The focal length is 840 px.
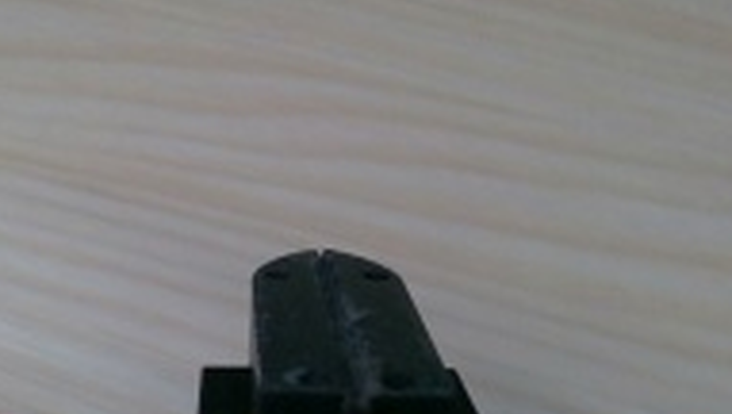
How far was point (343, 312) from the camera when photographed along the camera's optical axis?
3.56 inches

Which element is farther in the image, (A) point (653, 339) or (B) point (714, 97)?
(B) point (714, 97)

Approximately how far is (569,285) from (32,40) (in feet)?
0.453

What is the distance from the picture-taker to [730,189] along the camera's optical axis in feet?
0.616

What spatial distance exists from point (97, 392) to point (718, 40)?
0.167 metres

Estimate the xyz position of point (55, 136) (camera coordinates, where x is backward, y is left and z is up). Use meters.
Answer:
(-0.182, 0.070, 0.016)

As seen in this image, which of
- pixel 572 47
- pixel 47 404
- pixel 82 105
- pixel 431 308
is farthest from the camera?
pixel 572 47

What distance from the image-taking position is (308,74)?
0.200 m

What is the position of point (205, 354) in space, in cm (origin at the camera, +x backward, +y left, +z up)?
(-15.2, 3.0, -2.8)

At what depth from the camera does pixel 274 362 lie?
79 millimetres

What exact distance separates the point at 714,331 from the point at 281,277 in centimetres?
10.0

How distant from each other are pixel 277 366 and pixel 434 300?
88 mm

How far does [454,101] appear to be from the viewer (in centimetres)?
19.7

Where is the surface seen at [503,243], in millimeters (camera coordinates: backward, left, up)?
(-174, -27, -8)

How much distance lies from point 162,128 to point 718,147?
0.399 feet

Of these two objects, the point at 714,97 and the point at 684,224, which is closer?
the point at 684,224

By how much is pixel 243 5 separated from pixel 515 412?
0.122m

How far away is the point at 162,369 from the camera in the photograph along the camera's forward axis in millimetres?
149

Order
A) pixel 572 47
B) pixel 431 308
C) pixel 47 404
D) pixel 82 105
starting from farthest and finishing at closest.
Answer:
1. pixel 572 47
2. pixel 82 105
3. pixel 431 308
4. pixel 47 404

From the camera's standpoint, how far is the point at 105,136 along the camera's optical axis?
0.600 feet

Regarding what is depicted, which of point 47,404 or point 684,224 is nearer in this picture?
point 47,404

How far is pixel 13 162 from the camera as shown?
17.6 cm

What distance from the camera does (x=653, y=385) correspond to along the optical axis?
15.8 cm
